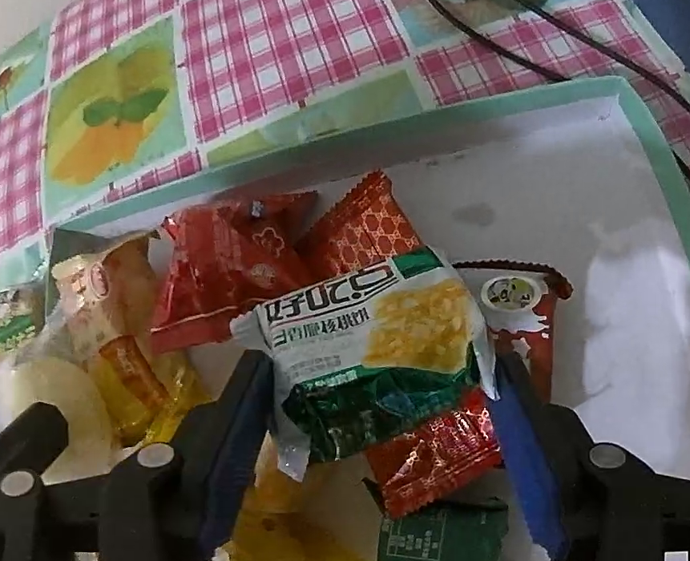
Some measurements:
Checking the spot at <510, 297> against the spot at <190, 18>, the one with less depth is the spot at <510, 297>.
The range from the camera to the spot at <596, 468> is 0.070 m.
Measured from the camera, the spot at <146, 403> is 0.187 m away.
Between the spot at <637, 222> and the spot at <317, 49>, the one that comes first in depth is the spot at <637, 222>.
